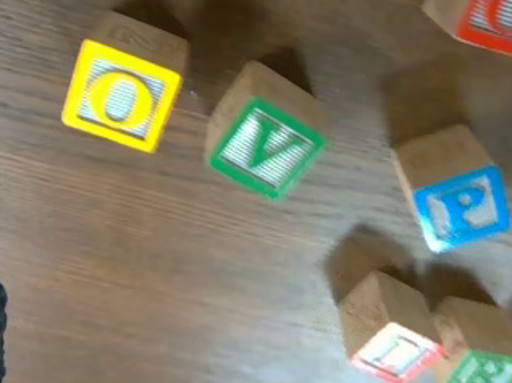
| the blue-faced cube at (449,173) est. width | 32 millimeters |
